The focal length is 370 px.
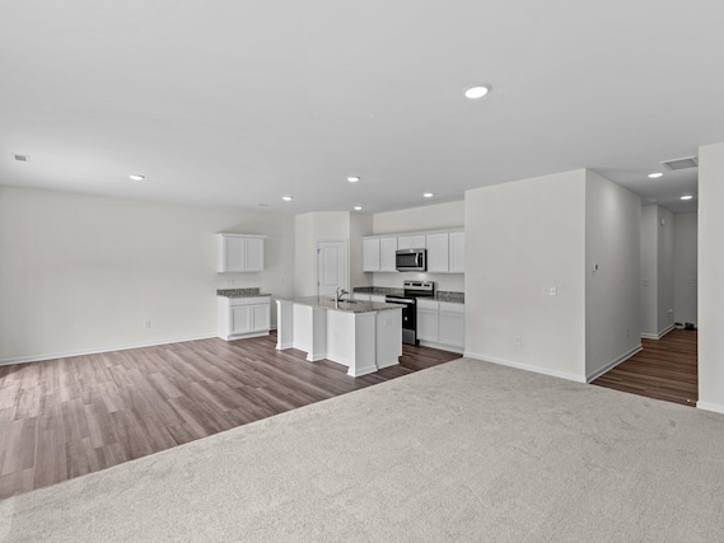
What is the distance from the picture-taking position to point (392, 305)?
5352 mm

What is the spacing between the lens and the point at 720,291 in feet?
11.4

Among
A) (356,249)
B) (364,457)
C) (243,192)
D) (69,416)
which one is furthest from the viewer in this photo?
(356,249)

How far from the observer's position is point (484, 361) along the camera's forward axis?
5288 millimetres

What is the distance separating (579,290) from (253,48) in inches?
168

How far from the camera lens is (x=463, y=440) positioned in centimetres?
295

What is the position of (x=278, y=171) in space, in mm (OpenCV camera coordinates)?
(-1013, -1217, 4440)

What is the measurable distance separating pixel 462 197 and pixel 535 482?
178 inches

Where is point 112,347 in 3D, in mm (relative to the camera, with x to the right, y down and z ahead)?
(-4088, 1250, 6023)

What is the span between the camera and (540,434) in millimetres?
3057

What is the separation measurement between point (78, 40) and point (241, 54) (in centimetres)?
79

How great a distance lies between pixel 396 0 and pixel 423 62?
1.75 feet

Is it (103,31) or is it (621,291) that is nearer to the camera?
(103,31)

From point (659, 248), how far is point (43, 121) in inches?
365

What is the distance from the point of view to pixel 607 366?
4899 mm

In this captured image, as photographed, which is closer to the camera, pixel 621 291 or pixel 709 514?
pixel 709 514

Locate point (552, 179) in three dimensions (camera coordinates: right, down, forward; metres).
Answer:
(2.39, -1.15, 4.60)

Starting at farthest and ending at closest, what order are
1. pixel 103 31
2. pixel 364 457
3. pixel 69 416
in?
pixel 69 416
pixel 364 457
pixel 103 31

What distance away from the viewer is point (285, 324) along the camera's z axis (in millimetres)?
6210

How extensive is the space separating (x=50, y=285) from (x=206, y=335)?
2504 mm

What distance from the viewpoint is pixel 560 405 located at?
3691 mm

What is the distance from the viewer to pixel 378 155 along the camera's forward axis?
12.6 ft

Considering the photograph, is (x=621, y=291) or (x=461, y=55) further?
(x=621, y=291)
